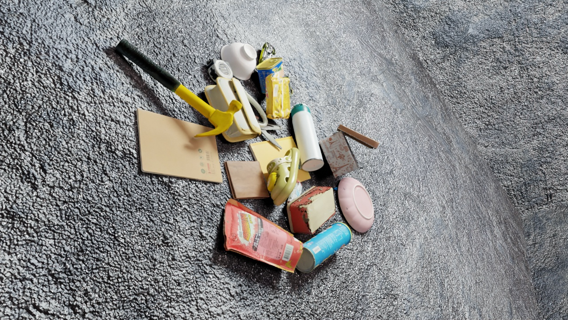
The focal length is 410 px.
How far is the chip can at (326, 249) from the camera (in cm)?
109.9
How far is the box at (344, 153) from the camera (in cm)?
128.7
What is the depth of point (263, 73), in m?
1.213
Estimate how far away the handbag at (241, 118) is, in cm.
107.2
